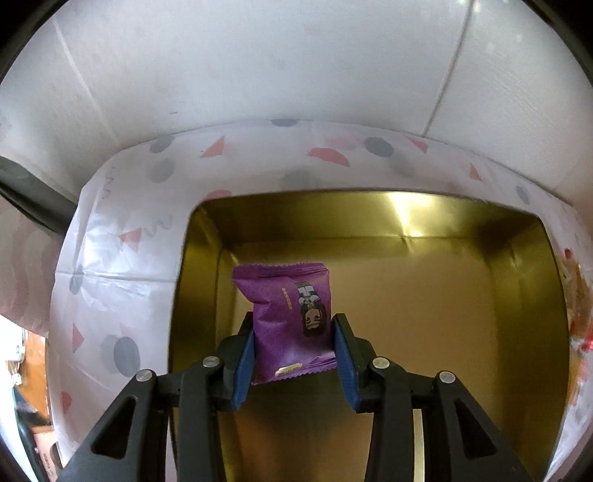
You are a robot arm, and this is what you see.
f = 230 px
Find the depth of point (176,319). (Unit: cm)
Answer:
8.2 cm.
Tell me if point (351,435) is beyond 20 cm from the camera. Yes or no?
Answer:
No.
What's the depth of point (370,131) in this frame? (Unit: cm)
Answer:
19.3 cm.
